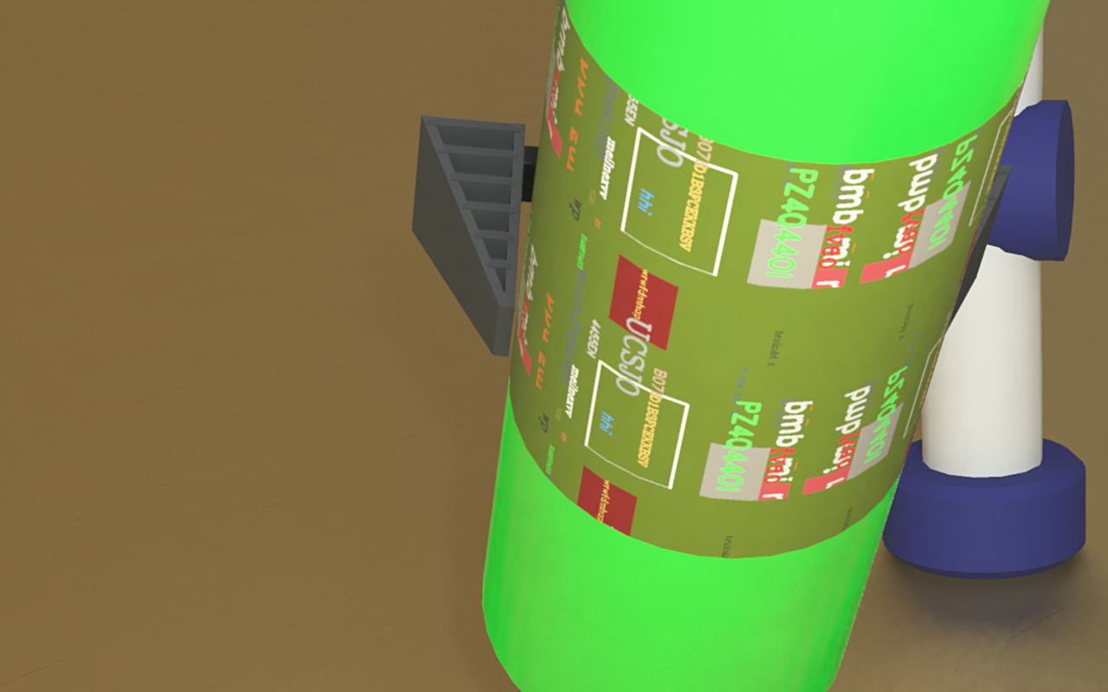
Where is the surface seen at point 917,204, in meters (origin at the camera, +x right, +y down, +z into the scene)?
(0.065, -0.025, 0.476)

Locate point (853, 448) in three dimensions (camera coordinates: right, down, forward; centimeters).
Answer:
(6.0, 2.0, 53.0)

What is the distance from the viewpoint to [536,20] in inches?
93.24

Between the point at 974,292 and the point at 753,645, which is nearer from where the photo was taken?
the point at 753,645

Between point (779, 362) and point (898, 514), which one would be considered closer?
point (779, 362)

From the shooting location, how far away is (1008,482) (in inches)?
37.53

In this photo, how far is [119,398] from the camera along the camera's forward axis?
125.4 cm

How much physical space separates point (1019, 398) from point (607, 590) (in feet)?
1.385

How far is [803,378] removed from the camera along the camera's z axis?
19.88 inches

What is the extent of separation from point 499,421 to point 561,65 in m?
0.698

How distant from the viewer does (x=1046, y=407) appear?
3.792ft

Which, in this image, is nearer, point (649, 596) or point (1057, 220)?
point (649, 596)

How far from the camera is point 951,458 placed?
0.963 m

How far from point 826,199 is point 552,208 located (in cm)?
6.5

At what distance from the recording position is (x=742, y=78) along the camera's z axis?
1.474ft

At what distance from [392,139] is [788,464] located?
134.7 cm

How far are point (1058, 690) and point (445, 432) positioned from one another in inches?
15.17

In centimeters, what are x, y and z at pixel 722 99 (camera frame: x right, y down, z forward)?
(2.9, -4.2, 45.4)

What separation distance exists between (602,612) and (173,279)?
942mm

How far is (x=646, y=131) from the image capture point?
0.470 m

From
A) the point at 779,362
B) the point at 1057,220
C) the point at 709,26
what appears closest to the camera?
the point at 709,26

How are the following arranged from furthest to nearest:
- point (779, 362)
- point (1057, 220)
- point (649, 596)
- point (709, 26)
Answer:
point (1057, 220) > point (649, 596) > point (779, 362) > point (709, 26)

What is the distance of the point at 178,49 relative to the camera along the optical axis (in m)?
2.319
